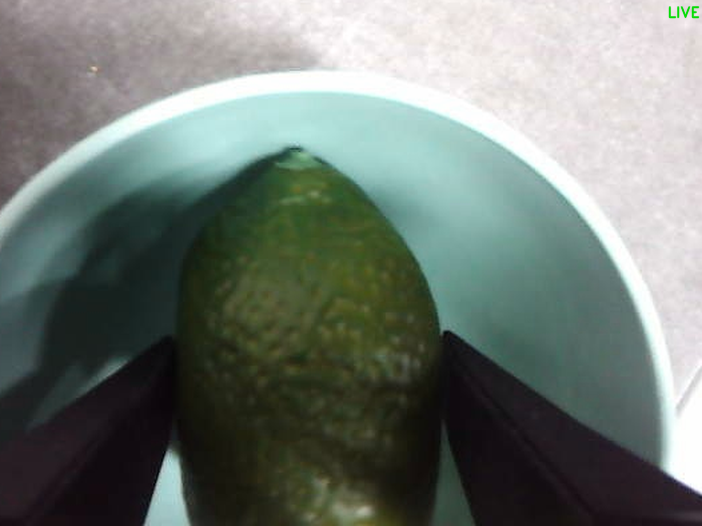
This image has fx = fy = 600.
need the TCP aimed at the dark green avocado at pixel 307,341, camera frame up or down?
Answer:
up
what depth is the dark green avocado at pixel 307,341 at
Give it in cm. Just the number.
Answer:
8.9
